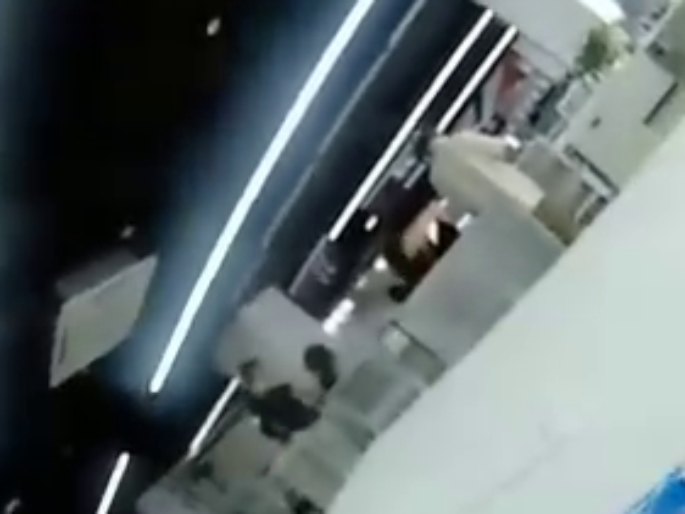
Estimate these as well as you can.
Q: The point at (x=342, y=408) closer than the point at (x=315, y=37)?
A: No
B: Yes
A: B
Q: Which object lies further away from the lens, the point at (x=25, y=305) or the point at (x=557, y=249)?
A: the point at (x=25, y=305)
B: the point at (x=557, y=249)
A: A
Q: Is the separation between the point at (x=40, y=332) and the camera under 200 cm?
A: Yes
B: No
A: B
Q: How far back from the lens is the point at (x=464, y=40)?
A: 311 cm
B: 557 cm
A: B
Q: What distance separates the point at (x=320, y=13) from the camera?
A: 367 cm
B: 736 cm
C: 259 cm
D: 519 cm
A: A
